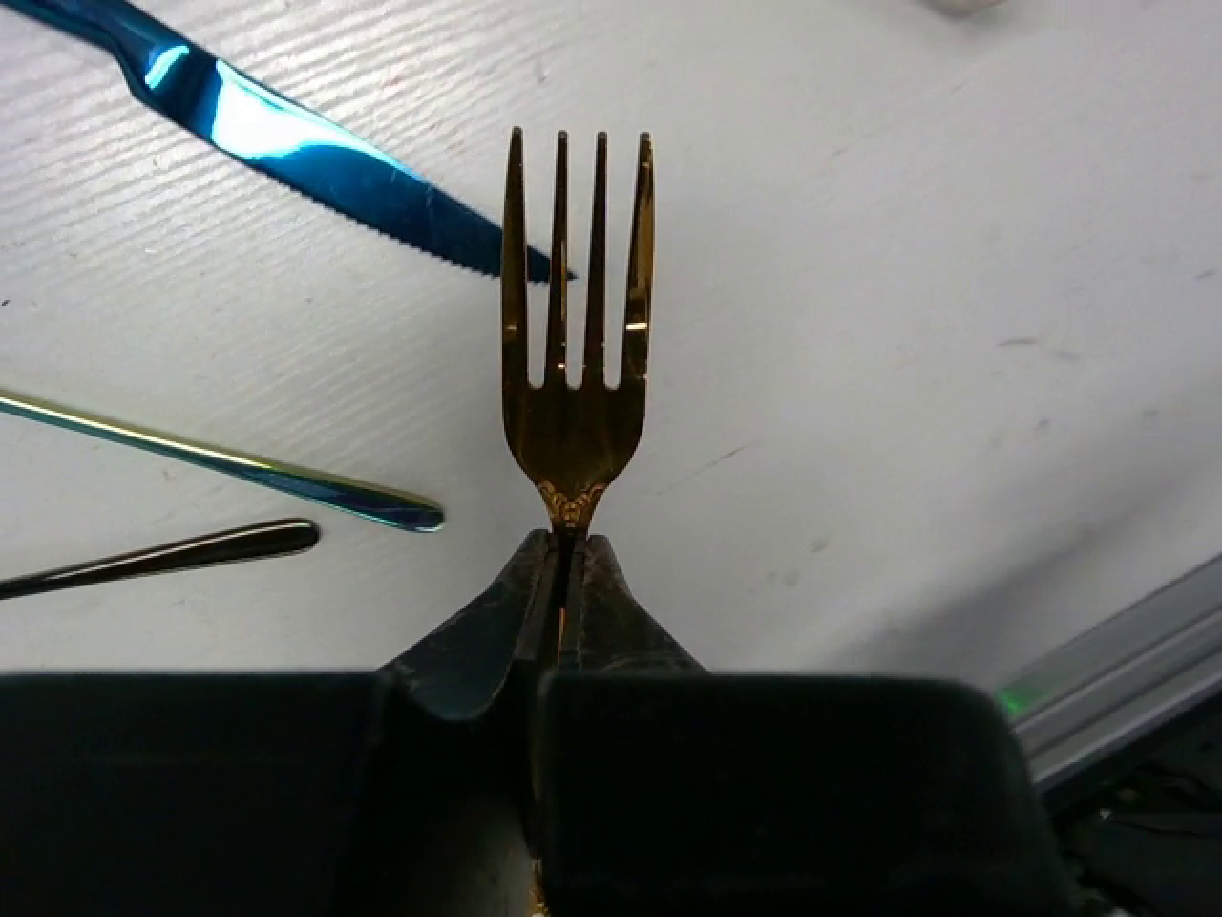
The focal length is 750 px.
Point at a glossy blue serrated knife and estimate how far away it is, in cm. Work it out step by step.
Position in the image: (239, 115)
Opposite edges: (237, 159), (276, 92)
Size in pixels = √((276 - 237)² + (159 - 92)²) = 78 px
Physical size ≈ 2.0 cm
Distance from the camera = focal length · physical size / size in pixels = 750 · 2.0 / 78 = 19.2 cm
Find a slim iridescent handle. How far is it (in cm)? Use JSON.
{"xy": [405, 511], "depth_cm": 23.0}
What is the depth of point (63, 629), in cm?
21.5
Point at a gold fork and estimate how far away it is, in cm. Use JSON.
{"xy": [575, 438], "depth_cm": 13.9}
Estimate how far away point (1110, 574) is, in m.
0.31
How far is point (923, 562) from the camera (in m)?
0.29
